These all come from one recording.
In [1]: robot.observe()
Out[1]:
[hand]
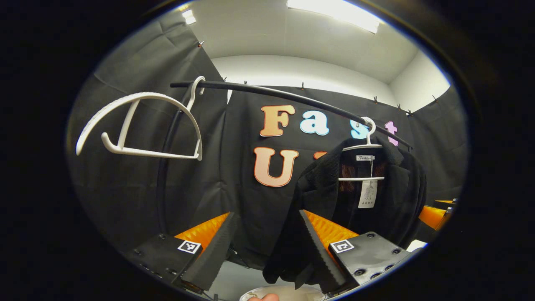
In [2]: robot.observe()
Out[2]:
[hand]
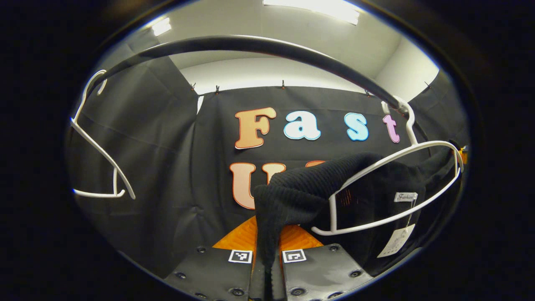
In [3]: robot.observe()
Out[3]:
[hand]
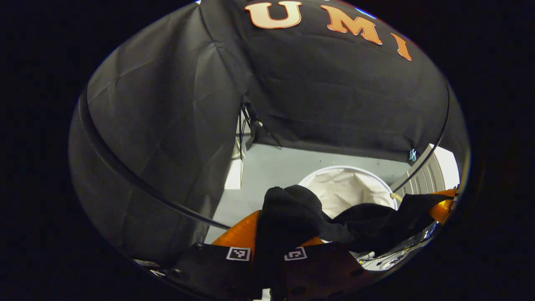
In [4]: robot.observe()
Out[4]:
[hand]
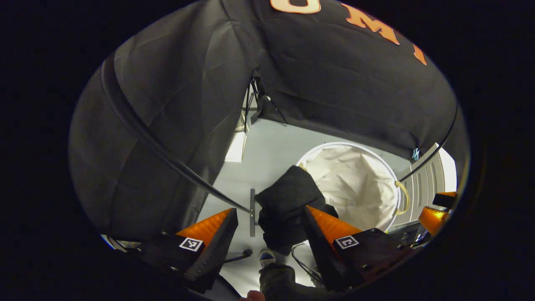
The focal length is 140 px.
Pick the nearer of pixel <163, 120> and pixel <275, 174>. pixel <163, 120>
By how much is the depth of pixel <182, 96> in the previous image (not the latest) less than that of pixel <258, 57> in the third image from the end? 122.0 centimeters
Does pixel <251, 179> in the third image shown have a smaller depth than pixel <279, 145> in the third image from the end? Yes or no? no
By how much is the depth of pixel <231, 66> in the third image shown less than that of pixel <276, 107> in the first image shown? 45.2 centimeters
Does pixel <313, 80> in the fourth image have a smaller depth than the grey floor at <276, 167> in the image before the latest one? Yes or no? yes
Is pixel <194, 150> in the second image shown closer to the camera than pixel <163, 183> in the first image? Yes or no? no
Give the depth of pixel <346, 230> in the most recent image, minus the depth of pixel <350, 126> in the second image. -72.5 centimeters
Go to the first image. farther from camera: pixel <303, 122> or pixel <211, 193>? pixel <303, 122>
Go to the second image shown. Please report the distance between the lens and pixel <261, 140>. about 85.8 centimeters
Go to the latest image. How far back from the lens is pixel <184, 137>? about 56.5 centimeters
